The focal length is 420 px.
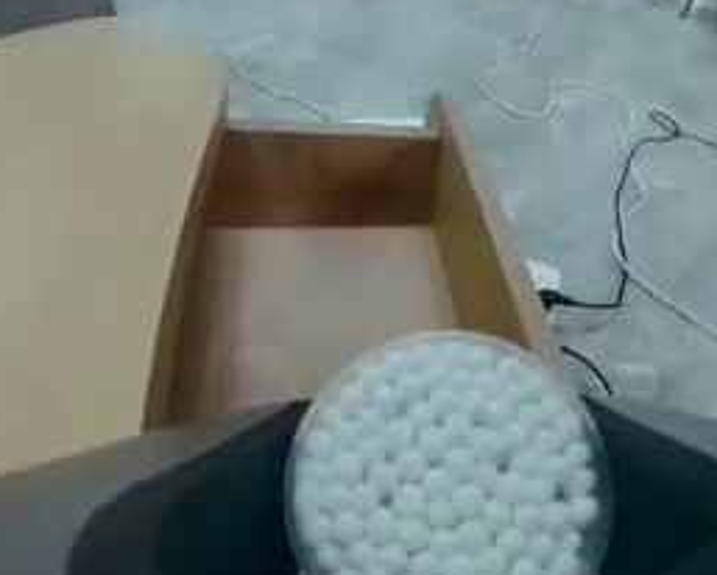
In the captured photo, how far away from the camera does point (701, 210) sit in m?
0.735

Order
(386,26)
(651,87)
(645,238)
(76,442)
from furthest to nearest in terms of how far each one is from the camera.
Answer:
(386,26), (651,87), (645,238), (76,442)

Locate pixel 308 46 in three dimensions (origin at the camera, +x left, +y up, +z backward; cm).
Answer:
(18.4, 75.9, -121.0)

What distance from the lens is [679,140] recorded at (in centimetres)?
87.5

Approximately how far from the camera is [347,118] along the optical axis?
38.29 inches

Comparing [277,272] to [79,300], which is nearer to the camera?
[79,300]

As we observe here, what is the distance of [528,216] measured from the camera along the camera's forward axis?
2.508 ft

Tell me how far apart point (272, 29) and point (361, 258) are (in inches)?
53.07

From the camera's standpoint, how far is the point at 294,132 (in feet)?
0.947

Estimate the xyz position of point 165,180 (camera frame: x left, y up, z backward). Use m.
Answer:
(0.095, 0.049, -0.198)

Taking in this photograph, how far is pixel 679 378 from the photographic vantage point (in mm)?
554

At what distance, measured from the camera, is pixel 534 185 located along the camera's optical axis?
31.88 inches

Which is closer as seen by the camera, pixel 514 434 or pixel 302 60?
pixel 514 434

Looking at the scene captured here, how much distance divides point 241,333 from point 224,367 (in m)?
0.024

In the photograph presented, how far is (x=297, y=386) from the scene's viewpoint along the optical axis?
0.255 meters

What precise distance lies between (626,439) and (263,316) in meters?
0.237

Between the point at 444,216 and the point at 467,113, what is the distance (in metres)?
0.797

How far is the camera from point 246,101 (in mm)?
1035

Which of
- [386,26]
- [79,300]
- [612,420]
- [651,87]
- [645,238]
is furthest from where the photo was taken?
[386,26]

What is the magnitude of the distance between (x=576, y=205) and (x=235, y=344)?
75.0 cm

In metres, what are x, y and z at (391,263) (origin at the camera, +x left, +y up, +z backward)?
(-0.025, 0.017, -0.314)

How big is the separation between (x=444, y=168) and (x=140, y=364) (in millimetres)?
236

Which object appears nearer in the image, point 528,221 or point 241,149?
point 241,149
